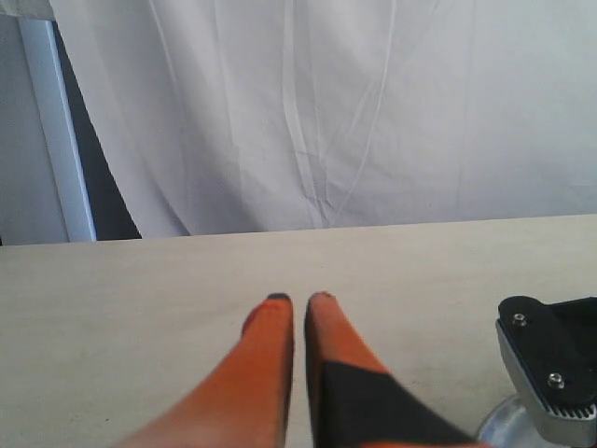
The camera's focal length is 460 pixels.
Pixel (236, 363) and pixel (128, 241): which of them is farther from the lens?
pixel (128, 241)
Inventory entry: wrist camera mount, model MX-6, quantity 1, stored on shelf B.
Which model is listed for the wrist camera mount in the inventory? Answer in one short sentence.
The wrist camera mount is listed as model MX-6.
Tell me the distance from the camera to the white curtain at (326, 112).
72.5 centimetres
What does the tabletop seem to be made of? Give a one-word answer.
Wood
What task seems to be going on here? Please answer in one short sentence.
No clear task is under way; the gripper is just positioned over a mostly bare table.
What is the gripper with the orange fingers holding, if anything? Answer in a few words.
Nothing that can be seen
